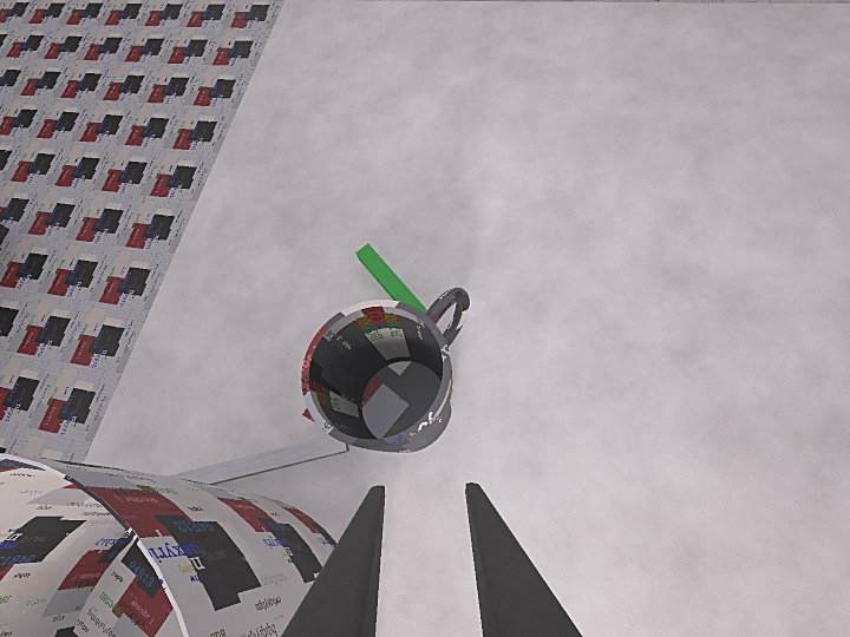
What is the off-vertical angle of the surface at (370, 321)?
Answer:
4 degrees
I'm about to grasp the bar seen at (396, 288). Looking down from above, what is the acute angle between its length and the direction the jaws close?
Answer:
53 degrees
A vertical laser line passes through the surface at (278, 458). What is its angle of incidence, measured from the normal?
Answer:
0 degrees
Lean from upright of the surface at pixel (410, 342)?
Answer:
5 degrees
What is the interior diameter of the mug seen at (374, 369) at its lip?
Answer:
8.2 centimeters
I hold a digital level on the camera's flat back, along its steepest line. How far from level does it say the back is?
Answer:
23 degrees
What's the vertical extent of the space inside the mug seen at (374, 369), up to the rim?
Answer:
9.6 centimeters
